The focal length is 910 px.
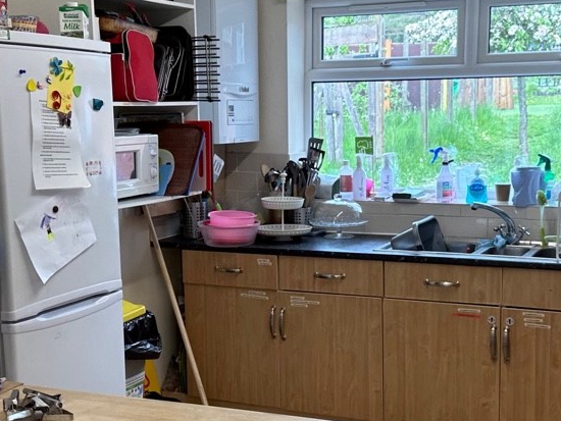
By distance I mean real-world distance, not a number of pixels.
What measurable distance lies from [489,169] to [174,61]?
1666mm

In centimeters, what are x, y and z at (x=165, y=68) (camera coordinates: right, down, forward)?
(-50, -61, 400)

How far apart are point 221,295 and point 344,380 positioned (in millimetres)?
716

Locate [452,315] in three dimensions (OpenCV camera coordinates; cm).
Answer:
(73, 45, 385)

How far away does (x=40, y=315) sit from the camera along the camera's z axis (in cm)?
281

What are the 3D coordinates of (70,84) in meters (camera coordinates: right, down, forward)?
(-0.66, -0.40, 2.89)

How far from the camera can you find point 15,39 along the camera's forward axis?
8.85 ft

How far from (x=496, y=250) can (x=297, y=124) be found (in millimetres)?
1359

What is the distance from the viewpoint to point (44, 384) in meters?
2.85

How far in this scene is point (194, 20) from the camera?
4.10 m

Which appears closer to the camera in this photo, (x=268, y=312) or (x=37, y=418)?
(x=37, y=418)

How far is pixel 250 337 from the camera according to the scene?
4.28 meters

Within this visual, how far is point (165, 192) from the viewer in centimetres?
401

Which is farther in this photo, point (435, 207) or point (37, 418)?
point (435, 207)

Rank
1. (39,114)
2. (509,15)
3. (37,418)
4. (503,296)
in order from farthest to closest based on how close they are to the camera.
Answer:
(509,15), (503,296), (39,114), (37,418)

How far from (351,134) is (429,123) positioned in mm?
433

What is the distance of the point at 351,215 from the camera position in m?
4.60

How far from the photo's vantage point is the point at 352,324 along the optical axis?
4.05m

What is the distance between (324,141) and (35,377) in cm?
250

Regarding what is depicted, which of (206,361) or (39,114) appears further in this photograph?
(206,361)

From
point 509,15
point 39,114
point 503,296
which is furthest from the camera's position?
point 509,15

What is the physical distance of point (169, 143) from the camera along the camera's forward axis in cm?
414

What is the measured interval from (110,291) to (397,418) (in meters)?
1.55
